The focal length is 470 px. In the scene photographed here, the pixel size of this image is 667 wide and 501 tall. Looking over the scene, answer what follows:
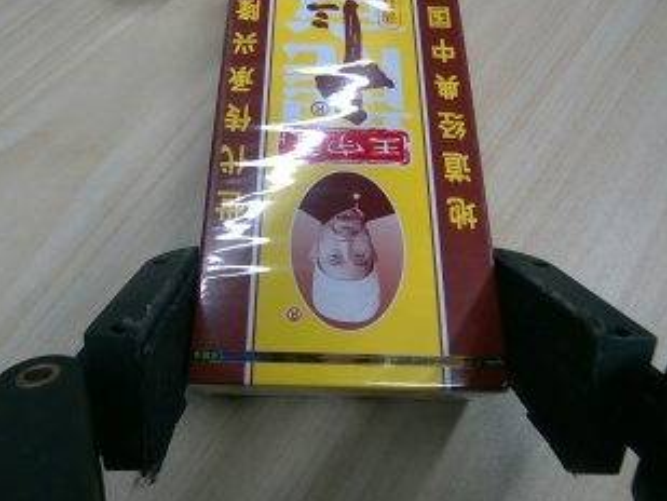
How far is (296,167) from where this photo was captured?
0.300 feet

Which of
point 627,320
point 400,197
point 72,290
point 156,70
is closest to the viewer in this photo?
point 627,320

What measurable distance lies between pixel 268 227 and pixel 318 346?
24 mm

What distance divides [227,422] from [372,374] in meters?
0.042

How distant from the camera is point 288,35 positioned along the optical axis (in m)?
0.102

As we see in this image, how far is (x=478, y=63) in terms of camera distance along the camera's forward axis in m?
0.145

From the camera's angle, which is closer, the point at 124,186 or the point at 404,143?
the point at 404,143

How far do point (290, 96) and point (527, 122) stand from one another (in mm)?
77

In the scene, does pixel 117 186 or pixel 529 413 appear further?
pixel 117 186

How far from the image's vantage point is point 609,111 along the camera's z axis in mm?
142

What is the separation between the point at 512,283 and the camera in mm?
84

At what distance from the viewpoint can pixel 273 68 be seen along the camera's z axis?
9.9 centimetres

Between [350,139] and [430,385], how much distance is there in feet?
0.160

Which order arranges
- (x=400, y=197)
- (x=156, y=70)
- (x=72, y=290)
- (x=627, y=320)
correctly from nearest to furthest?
(x=627, y=320), (x=400, y=197), (x=72, y=290), (x=156, y=70)

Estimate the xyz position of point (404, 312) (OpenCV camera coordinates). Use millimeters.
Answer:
(12, 11, 83)

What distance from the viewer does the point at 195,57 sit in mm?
139

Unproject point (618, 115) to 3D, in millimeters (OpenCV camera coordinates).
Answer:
(83, -39, 142)

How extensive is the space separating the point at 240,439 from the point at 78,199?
0.074 m

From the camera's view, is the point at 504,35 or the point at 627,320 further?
the point at 504,35

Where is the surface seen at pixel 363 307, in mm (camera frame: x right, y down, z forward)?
(5, 10, 83)

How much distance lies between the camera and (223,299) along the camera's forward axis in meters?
0.082

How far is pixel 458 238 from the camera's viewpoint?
8.8 cm

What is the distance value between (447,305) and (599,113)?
0.312 ft
